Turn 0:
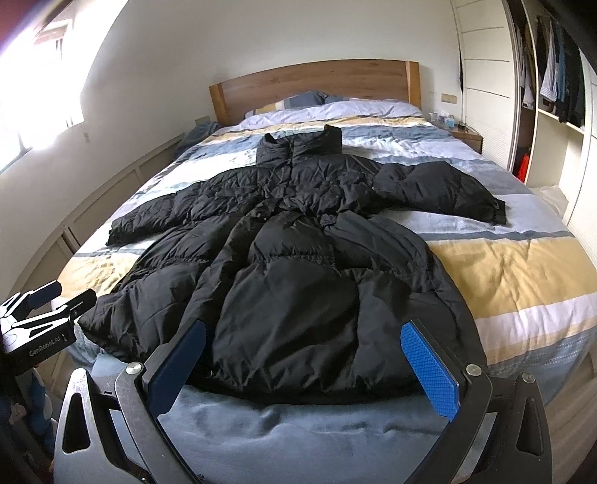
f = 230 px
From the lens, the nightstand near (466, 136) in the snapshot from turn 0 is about 137.0 centimeters away.
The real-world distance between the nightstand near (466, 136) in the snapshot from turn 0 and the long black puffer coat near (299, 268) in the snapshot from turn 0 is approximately 201.2 centimeters.
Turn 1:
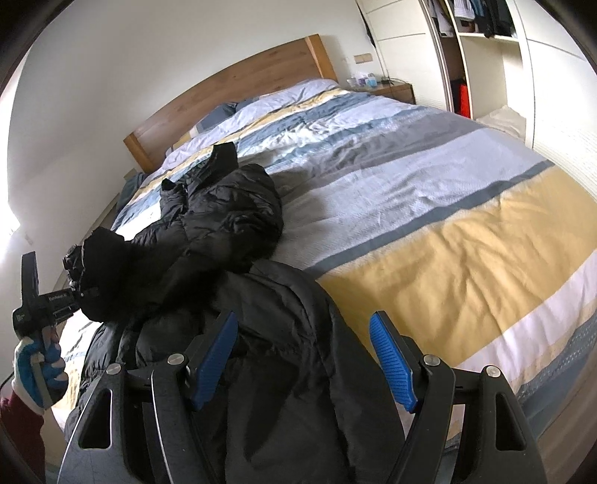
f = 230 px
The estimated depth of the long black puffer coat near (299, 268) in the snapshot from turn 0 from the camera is 29.2 centimeters.
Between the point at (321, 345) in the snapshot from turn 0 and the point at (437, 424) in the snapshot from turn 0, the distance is 16.2 centimeters.
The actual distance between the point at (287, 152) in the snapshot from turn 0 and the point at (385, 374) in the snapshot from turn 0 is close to 69.6 centimeters.
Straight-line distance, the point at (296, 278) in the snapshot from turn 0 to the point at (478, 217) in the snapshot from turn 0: 42.9 centimeters.
